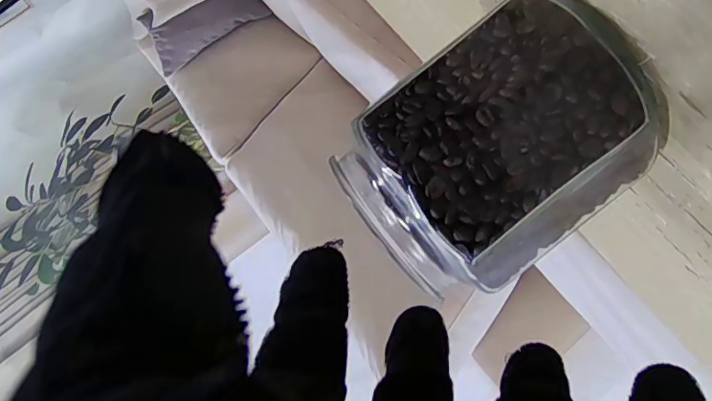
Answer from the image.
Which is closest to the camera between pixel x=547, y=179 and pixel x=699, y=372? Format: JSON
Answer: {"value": "pixel x=547, y=179"}
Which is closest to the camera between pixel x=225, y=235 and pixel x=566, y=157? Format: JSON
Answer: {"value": "pixel x=566, y=157"}
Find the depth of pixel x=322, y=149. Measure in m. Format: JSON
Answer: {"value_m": 0.697}
